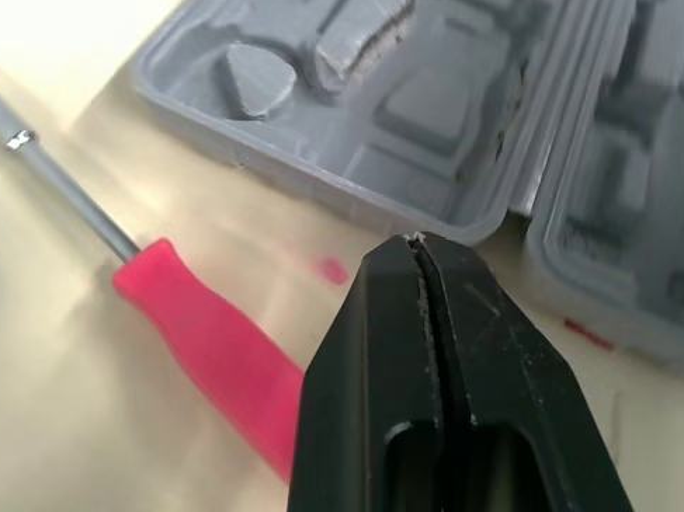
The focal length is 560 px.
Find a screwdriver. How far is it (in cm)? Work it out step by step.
Position in the image: (246, 376)
Endpoints: (113, 286), (165, 239)
Span in pixels = sqrt((165 - 113)^2 + (286 - 239)^2) = 70 px
Real span ≈ 1.8 cm
Depth = focal length * real span / span in pixels = 560 * 1.8 / 70 = 14.4 cm
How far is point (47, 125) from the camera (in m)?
0.181
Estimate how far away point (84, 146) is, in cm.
17.8
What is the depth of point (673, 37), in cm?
23.1
